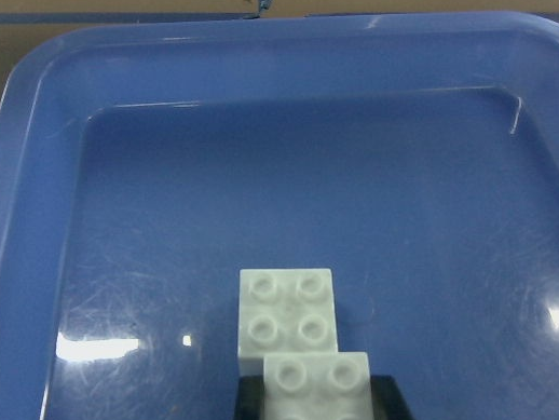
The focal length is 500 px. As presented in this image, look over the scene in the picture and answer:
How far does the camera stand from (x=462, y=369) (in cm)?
17.6

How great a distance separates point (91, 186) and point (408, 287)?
0.464ft

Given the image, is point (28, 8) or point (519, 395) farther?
point (28, 8)

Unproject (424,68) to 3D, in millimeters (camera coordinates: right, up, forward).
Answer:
(73, 71, 255)

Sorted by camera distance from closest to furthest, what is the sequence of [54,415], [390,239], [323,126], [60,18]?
1. [54,415]
2. [390,239]
3. [323,126]
4. [60,18]

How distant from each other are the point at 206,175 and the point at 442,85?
132mm

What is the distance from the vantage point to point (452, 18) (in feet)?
0.815

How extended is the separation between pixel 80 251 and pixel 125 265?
20 mm

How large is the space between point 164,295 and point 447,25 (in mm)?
183

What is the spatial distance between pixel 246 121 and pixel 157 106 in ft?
0.149

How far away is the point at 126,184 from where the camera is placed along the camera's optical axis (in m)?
0.222

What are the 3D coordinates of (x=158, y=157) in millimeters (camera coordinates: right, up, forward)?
(-56, 24, 232)

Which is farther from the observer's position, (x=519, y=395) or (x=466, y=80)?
(x=466, y=80)

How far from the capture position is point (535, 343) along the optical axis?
182 millimetres

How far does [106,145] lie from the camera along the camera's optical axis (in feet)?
0.772

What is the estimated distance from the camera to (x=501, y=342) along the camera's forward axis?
182 millimetres

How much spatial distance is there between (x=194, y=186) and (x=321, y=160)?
0.193ft

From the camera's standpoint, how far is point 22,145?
0.642ft

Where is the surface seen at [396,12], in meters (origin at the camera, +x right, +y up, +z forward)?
(0.070, 0.119, 0.306)

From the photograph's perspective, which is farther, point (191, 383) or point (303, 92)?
point (303, 92)

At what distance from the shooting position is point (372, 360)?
0.583 feet

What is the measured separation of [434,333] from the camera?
0.603 ft

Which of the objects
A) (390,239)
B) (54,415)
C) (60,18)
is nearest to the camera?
(54,415)
